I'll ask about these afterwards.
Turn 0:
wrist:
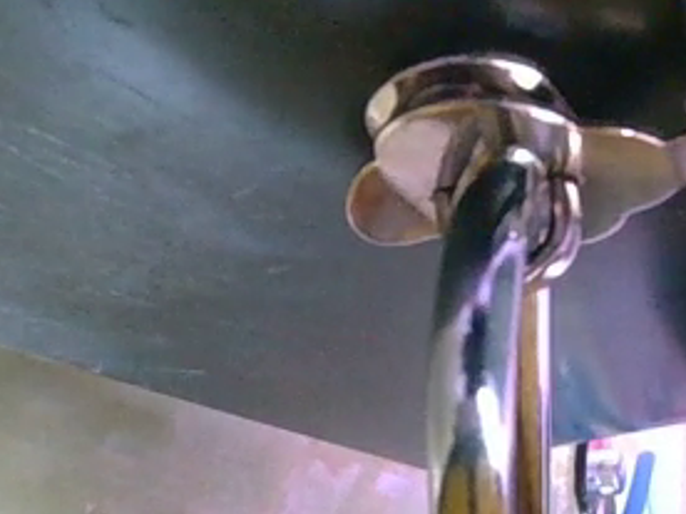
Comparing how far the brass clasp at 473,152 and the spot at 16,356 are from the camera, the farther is the spot at 16,356.
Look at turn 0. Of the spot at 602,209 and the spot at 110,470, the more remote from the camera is the spot at 110,470.
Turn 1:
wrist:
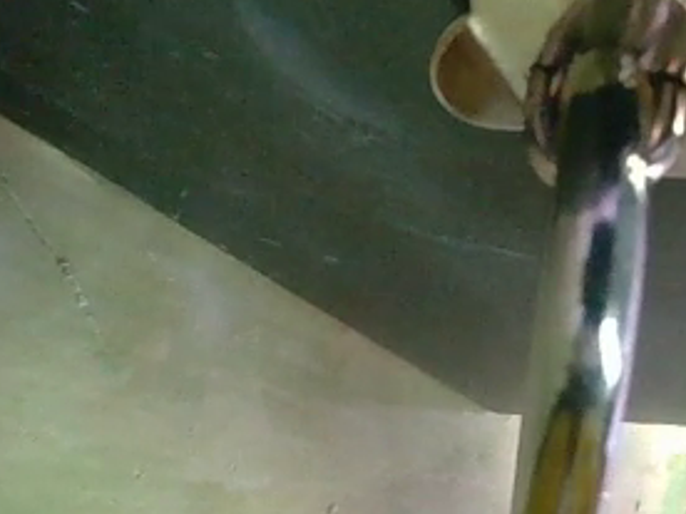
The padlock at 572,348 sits 0.062 m from the camera.
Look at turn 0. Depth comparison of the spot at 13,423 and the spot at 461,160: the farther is the spot at 13,423.
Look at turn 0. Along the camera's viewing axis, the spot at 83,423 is 0.154 m out.
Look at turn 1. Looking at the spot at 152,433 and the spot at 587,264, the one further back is the spot at 152,433.
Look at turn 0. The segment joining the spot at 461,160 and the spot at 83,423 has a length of 0.102 m.
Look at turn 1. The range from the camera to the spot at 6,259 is 0.090 m.
